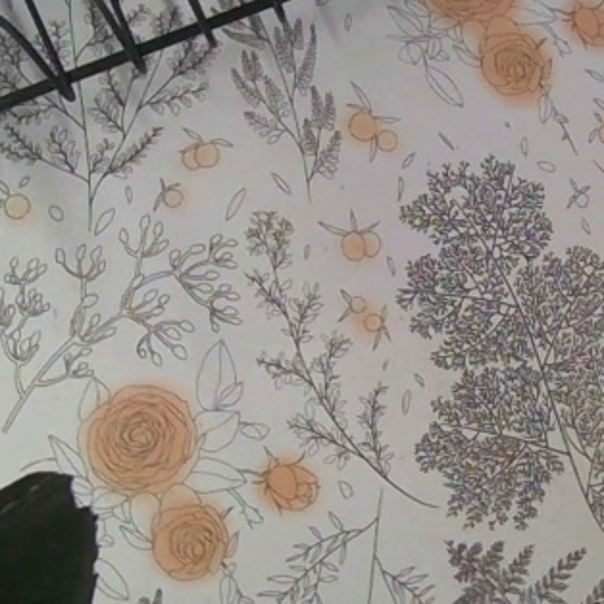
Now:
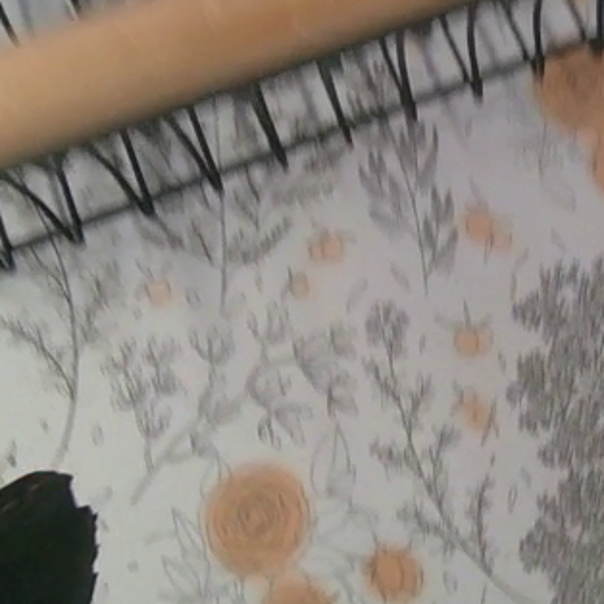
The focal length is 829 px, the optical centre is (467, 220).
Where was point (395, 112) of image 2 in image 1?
[265, 8]
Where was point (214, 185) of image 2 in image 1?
[64, 90]
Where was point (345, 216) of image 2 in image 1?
[218, 120]
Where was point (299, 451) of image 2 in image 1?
[182, 367]
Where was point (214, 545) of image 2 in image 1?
[96, 467]
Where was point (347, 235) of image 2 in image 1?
[221, 140]
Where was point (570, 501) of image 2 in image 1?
[465, 401]
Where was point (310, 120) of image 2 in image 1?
[172, 18]
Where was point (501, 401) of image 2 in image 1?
[391, 305]
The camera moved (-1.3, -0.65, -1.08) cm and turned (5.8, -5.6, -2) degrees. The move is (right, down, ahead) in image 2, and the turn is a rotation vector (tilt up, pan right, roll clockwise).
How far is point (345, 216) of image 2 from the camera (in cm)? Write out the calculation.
Same point in image 1: (218, 120)
Lens distortion: small
Without the rotation = (218, 120) rotated by (-5.8, 5.6, 2) degrees = (308, 199)
Shift in x = 308 - 345 = -37 px
Pixels from centre = 308 - 467 = -159 px
Depth = (focal length * move right - pixels from centre * move ahead) / shift = (829 * (-1.3) - (-159) * (-1.08)) / (-37) = (-1077.7 - 171.72) / (-37) = -1249.42 / (-37) = 33.8 cm
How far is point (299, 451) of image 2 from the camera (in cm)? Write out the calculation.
Same point in image 1: (182, 367)
Lens distortion: small
Without the rotation = (182, 367) rotated by (-5.8, 5.6, 2) degrees = (258, 441)
Shift in x = 258 - 299 = -41 px
Pixels from centre = 258 - 467 = -209 px
Depth = (focal length * move right - pixels from centre * move ahead) / shift = (829 * (-1.3) - (-209) * (-1.08)) / (-41) = (-1077.7 - 225.72) / (-41) = -1303.42 / (-41) = 31.8 cm
